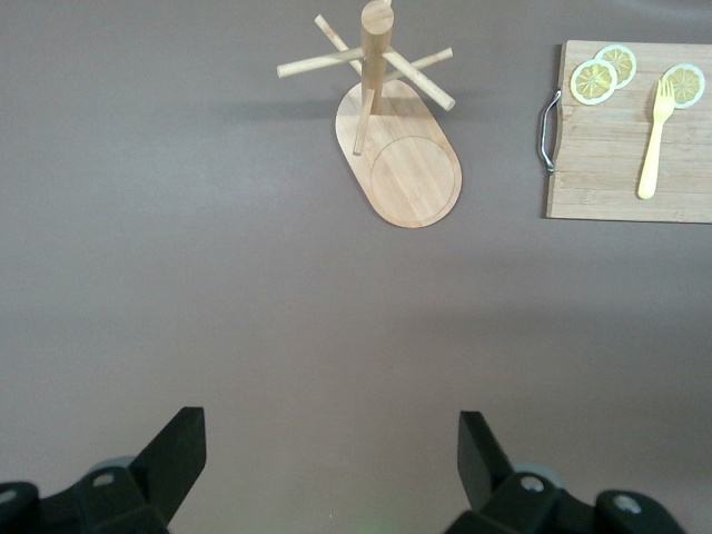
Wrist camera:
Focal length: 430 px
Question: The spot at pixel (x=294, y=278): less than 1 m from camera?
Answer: Yep

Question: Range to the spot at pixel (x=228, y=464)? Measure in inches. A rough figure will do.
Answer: Approximately 27 in

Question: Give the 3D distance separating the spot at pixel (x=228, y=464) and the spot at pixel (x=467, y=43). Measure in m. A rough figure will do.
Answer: Approximately 0.73 m

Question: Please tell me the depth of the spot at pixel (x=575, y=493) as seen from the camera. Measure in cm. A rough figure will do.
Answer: Approximately 69 cm

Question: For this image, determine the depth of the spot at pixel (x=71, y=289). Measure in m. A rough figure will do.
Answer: Approximately 0.65 m

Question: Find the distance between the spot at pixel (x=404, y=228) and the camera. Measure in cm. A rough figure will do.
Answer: Approximately 63 cm

